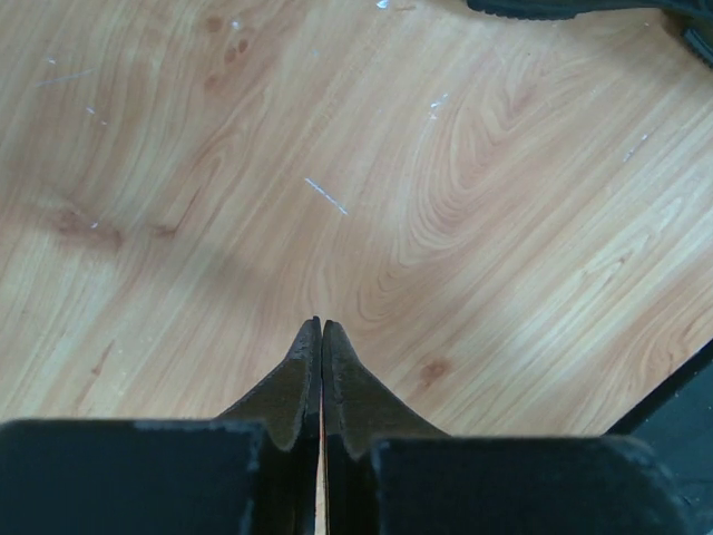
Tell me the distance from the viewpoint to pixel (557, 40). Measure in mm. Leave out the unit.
183
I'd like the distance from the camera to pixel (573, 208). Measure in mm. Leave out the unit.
214
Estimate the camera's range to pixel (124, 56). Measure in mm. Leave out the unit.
160
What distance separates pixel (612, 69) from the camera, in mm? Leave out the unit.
191
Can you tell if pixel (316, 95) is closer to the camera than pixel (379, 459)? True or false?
false
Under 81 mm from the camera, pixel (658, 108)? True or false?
false
